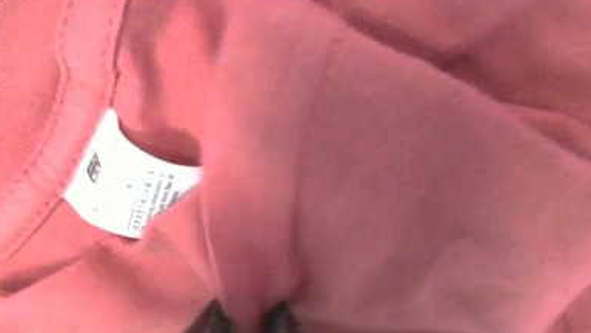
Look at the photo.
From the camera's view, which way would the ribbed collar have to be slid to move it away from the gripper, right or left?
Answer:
Left
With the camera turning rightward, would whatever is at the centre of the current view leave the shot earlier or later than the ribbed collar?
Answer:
Later
